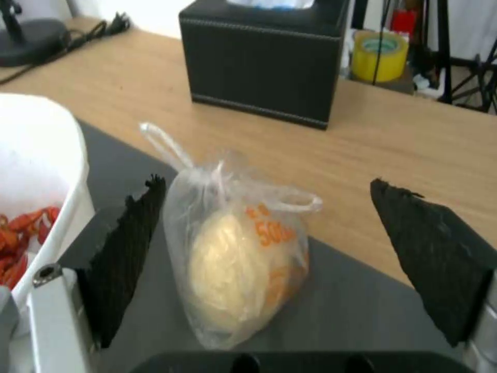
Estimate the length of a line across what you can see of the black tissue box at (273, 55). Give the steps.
Actual size ≈ 20.0 cm
Edges: (182, 43), (340, 65)
Size in the image = √((340 − 182)² + (65 − 43)²) = 160 px
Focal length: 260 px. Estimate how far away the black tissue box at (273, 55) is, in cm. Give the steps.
Depth = focal length × actual size / size in the image = 260 × 20.0 / 160 = 32.5 cm
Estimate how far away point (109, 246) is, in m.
0.083
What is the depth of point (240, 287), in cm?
16.7
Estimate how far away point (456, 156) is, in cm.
28.9
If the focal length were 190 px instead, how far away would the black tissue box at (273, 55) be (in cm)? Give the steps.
Depth = focal length × actual size / size in the image = 190 × 20.0 / 160 = 23.8 cm
